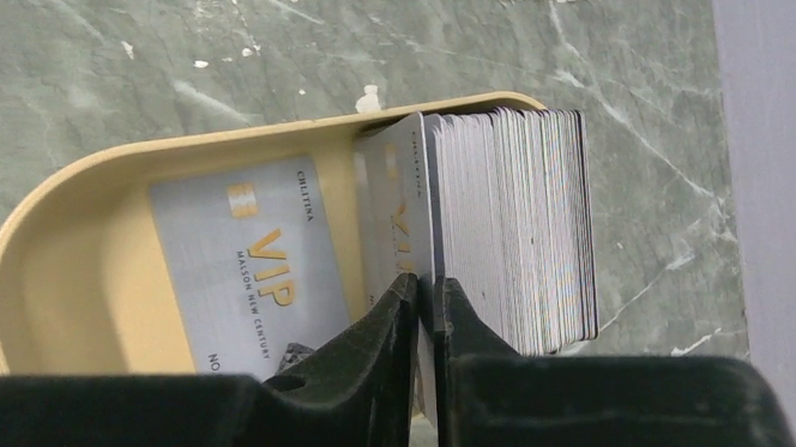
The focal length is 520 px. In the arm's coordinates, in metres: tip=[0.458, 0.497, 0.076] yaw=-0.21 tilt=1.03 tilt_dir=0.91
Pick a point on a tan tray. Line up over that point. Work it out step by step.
Tan tray: at (80, 316)
Going straight down, the gripper lands at: (347, 272)
Gap right in the picture: about -0.082 m
Gap up in the picture: about -0.008 m
Picture right, in the arm's axes = (cos(yaw), sin(yaw)) = (cos(-0.21), sin(-0.21)) = (0.978, -0.208)
Picture up, in the arm's axes = (-sin(yaw), cos(yaw)) = (0.208, 0.978)
Move = gap right * picture right + gap up * picture up = -0.082 * (0.978, -0.208) + (-0.008) * (0.208, 0.978) = (-0.082, 0.009) m
Goal = tip + move = (0.458, 0.497) + (-0.082, 0.009) = (0.376, 0.506) m
Distance to move = sqrt((-0.082)^2 + 0.009^2) = 0.082 m
Lined up before moving (within 0.02 m)? 0.082 >= 0.02, so no
